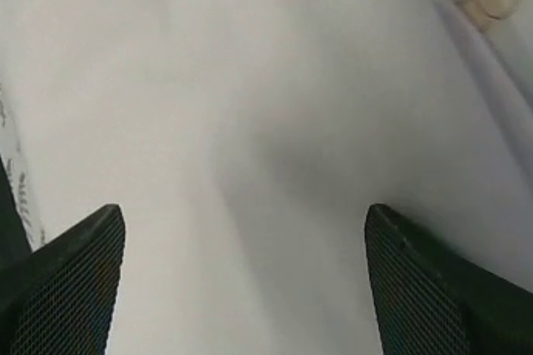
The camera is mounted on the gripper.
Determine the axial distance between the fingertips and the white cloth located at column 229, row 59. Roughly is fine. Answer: about 6 centimetres
